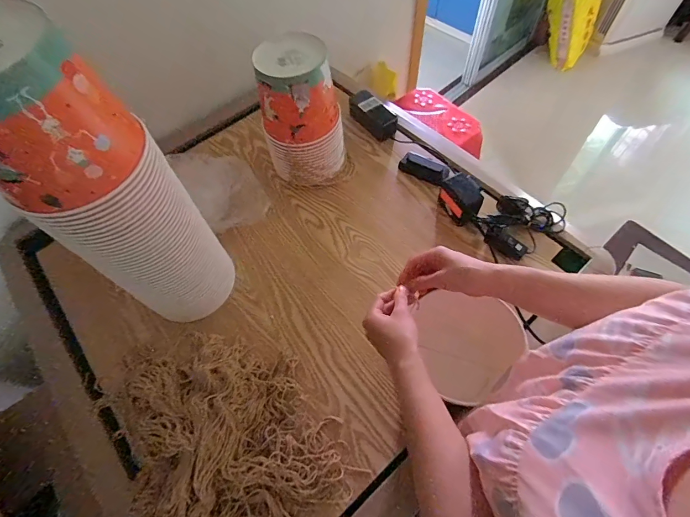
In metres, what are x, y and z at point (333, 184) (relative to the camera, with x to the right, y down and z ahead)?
(-0.026, -0.160, 0.789)

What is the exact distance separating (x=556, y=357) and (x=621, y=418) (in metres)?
0.12

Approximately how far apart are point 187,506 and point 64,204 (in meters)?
0.40

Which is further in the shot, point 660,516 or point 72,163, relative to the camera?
point 72,163

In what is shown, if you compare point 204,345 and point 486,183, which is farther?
point 486,183

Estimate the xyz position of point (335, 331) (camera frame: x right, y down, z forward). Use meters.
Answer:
(-0.017, 0.130, 0.644)

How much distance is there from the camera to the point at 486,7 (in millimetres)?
1765

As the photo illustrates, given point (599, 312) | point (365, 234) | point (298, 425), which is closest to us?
point (599, 312)

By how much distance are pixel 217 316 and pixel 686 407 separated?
0.62m

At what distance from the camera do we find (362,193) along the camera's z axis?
0.78 metres

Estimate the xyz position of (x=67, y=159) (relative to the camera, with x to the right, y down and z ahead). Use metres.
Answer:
(-0.261, -0.094, 0.343)

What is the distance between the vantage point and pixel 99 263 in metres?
0.50

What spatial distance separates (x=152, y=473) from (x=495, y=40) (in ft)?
7.46

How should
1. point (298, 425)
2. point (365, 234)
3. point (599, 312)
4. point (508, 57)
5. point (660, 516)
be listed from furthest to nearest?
point (508, 57) > point (365, 234) > point (298, 425) > point (599, 312) > point (660, 516)

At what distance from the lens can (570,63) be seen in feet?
6.18

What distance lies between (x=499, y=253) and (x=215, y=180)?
1.890 ft

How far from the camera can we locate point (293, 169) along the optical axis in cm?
75.8

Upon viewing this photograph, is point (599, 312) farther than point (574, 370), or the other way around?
point (599, 312)

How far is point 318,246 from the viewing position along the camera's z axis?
72.5 cm

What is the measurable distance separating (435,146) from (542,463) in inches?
27.87

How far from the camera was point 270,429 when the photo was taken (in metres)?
0.54

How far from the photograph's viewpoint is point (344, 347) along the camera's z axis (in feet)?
2.06

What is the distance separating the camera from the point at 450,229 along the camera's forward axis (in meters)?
0.73
